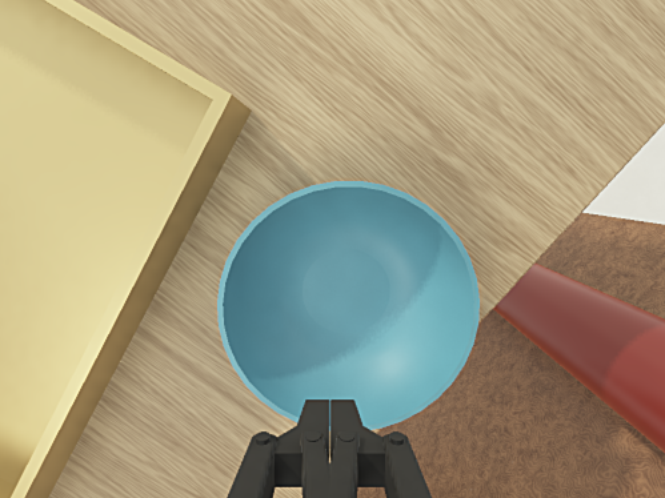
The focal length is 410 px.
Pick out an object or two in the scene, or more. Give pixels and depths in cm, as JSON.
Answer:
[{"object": "bowl", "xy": [348, 302], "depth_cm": 26.2}]

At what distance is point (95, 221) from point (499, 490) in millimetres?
474

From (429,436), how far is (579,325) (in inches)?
12.67

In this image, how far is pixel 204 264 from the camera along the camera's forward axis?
26.2 centimetres

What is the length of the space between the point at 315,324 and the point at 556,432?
0.339 meters

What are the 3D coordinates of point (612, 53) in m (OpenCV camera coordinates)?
(0.163, -0.114, 0.239)

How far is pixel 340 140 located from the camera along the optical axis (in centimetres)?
24.9

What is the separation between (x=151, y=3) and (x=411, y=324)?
0.797 feet

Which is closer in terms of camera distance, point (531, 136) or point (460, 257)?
point (460, 257)

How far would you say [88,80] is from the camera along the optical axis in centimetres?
24.0

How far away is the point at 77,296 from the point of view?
0.263 m

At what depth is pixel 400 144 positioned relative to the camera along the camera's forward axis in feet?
0.816

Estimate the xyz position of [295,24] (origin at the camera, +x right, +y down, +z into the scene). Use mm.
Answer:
(-21, -129, 237)

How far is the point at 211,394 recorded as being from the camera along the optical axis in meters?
0.278

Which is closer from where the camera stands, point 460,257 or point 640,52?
point 460,257

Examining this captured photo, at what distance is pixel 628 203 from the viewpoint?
1121 millimetres

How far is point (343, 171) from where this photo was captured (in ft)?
0.826
